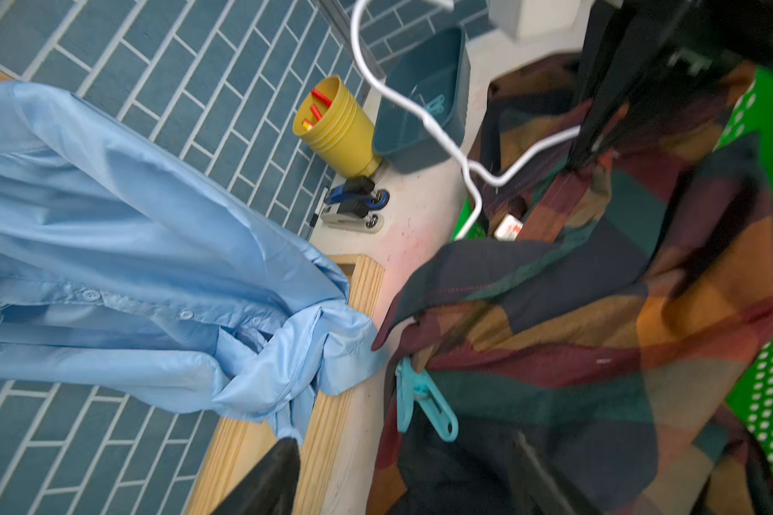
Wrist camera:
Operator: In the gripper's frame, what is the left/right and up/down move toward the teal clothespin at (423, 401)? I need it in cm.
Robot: The alignment correction needed for the teal clothespin at (423, 401) in the end effector's frame is 1.1 cm to the right and 3.7 cm down.
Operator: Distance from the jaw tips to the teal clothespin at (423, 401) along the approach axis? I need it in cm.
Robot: Ignoring sideways offset, the teal clothespin at (423, 401) is ahead of the fingertips along the gripper's pointing direction by 4.7 cm.
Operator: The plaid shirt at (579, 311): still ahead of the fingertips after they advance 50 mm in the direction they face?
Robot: Yes
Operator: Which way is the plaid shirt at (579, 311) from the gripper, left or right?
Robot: The plaid shirt at (579, 311) is positioned to the gripper's right.
